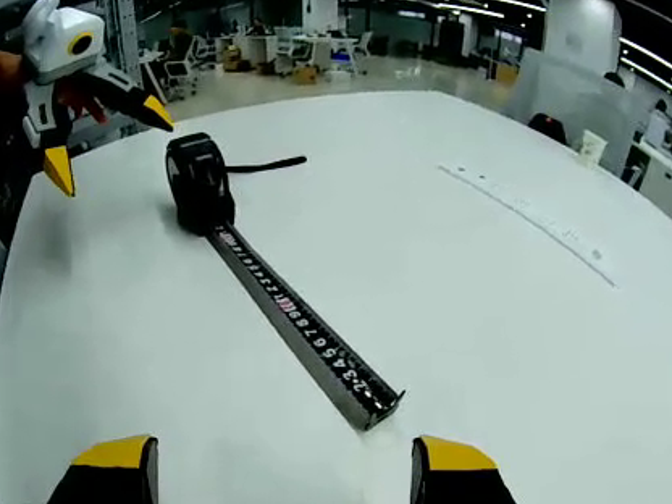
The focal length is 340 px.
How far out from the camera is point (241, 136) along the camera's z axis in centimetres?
52.9

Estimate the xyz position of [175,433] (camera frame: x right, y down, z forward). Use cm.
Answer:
(-8.8, 10.3, 15.8)

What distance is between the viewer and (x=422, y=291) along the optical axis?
270mm

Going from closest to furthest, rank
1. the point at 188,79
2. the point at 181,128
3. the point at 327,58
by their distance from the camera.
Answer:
the point at 181,128, the point at 188,79, the point at 327,58

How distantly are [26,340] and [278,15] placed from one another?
6325mm

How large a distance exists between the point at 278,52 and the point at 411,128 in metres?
4.612

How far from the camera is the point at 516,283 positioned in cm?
29.0

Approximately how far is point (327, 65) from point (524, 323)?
4.939m

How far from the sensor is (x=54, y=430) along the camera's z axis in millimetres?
137

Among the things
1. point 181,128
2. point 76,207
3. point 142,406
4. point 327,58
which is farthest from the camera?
point 327,58

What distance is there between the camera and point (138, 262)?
0.887 feet

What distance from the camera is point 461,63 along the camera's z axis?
16.967 ft

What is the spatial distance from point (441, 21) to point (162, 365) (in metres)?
6.611

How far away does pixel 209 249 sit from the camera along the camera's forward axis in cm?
29.2

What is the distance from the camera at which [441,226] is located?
13.80 inches

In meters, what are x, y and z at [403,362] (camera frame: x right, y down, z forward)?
(0.046, 0.072, 0.215)

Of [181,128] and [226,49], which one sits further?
[226,49]

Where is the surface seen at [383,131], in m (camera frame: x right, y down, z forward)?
(0.090, -0.217, 0.590)

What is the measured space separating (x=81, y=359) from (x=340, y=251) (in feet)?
0.752

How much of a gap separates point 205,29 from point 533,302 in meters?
6.321

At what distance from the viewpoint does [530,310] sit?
262mm

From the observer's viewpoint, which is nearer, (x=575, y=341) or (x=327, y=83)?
(x=575, y=341)

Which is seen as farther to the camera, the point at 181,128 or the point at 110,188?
the point at 181,128
